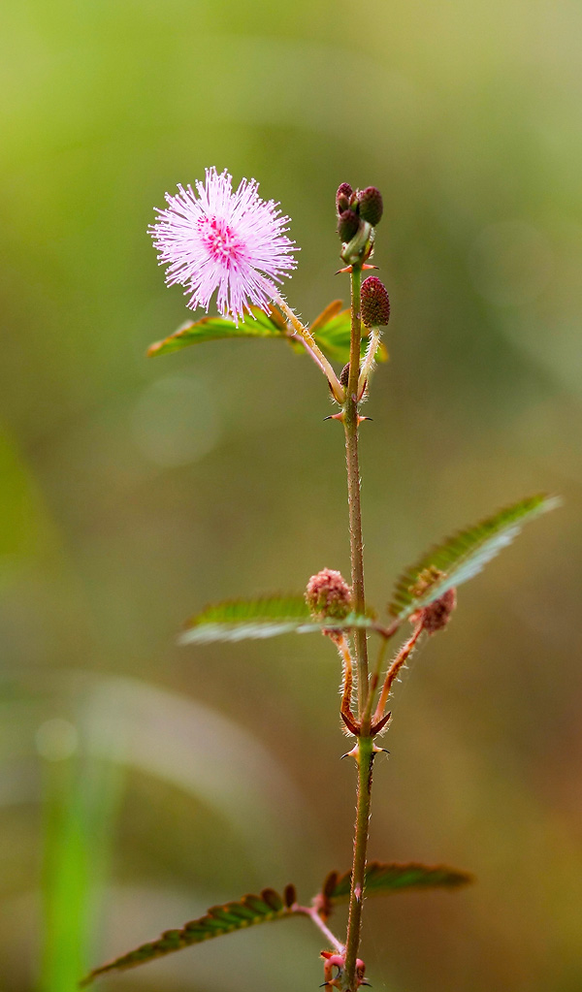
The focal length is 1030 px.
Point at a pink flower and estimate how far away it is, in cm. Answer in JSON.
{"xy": [224, 244], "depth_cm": 15.4}
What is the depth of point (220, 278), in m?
0.154
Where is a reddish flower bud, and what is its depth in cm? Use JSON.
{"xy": [437, 606], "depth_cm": 12.9}
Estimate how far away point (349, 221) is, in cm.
12.6
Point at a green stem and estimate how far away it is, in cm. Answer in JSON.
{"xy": [356, 484], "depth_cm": 12.1}
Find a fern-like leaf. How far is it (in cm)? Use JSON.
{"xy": [206, 929], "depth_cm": 14.1}
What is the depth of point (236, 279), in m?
0.153
